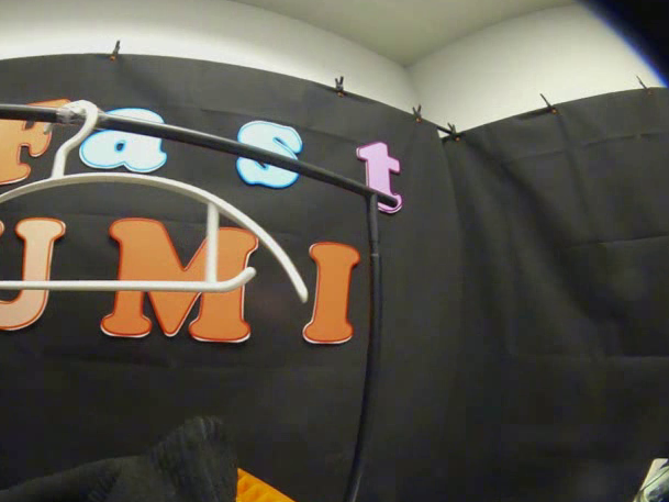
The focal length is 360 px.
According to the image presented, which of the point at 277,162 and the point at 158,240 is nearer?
the point at 277,162

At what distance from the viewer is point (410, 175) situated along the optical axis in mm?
1364

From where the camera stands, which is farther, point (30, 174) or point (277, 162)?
point (30, 174)

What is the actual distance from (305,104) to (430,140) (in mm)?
622

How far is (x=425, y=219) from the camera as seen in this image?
4.418 ft

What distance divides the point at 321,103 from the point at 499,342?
117.5 centimetres

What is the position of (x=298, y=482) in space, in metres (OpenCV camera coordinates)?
(-0.043, 0.776, 0.847)

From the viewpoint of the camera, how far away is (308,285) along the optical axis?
3.405 feet

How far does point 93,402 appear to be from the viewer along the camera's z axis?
26.14 inches

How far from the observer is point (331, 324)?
3.448ft

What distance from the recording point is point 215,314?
876 mm

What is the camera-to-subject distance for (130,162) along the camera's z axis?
82.3 cm

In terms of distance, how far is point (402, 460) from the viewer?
1111mm

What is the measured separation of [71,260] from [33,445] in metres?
0.61

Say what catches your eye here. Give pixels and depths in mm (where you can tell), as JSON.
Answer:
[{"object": "empty white hanger", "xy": [114, 237]}, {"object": "rail", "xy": [114, 122], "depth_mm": 286}]

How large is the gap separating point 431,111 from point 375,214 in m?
2.20

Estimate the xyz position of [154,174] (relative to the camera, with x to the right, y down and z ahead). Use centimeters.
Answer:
(-47.3, -25.7, 85.5)
